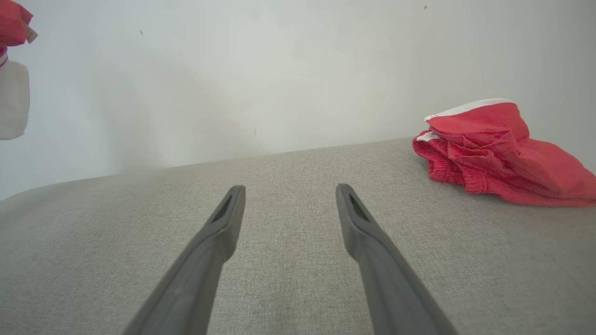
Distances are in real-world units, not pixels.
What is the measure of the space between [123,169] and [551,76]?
1.041 metres

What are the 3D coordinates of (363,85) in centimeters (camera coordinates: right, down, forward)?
(14.0, -17.0, 48.5)

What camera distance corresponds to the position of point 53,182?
0.647 meters

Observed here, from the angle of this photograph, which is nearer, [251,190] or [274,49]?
[251,190]

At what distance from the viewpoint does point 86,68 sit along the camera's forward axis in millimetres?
491

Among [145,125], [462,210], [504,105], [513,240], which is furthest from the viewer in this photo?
[145,125]

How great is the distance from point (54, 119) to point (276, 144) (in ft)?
1.864

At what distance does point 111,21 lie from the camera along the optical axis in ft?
1.467

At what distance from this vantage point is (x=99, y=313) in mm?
176

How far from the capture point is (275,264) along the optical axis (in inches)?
7.65

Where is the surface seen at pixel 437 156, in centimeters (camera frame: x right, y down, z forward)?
(16.6, -1.0, 26.9)

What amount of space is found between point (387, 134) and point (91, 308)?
21.73 inches

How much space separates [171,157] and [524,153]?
25.83 inches

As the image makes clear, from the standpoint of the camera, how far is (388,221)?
0.721 feet

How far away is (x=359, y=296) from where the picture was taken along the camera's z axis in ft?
0.539

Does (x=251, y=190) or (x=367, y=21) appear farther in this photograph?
(x=367, y=21)

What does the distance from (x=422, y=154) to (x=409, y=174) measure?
33 mm

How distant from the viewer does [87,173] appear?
623mm

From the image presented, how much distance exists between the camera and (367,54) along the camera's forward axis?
0.457 meters

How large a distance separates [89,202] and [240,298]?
31.6cm

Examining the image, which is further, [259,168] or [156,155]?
[156,155]

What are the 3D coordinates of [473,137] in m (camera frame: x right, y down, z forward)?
(0.171, -0.028, 0.219)

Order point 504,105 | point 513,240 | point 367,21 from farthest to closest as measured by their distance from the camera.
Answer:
point 367,21
point 504,105
point 513,240
